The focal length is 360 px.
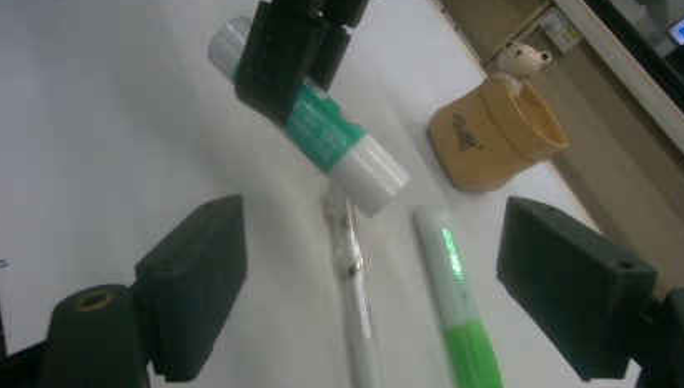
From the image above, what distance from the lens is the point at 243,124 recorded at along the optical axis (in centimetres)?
20.5

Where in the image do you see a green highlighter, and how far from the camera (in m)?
[456, 298], 0.210 m

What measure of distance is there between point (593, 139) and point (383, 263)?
159.1 centimetres

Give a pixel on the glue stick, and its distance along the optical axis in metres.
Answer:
[337,142], 0.138 metres

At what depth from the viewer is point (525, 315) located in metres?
0.26

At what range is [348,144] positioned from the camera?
0.14 metres

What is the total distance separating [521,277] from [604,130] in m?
1.67

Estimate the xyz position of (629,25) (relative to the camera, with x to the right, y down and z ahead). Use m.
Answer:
(0.758, -0.443, 0.949)

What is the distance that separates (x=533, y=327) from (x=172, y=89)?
28.3 cm

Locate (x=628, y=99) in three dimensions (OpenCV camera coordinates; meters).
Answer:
(1.068, -0.354, 1.345)

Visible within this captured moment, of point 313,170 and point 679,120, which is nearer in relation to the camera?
point 313,170

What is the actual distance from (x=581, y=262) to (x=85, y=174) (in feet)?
0.55

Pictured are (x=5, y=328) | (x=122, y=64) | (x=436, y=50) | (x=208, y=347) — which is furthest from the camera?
(x=436, y=50)

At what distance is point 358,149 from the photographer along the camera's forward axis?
0.14 metres

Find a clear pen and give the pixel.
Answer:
[353, 283]

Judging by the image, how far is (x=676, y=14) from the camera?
9.100 feet

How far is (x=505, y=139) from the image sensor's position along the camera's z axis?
0.26m

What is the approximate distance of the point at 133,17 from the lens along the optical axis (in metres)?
0.20

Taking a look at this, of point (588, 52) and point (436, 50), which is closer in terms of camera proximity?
point (436, 50)

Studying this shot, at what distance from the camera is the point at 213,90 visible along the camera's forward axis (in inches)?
8.10
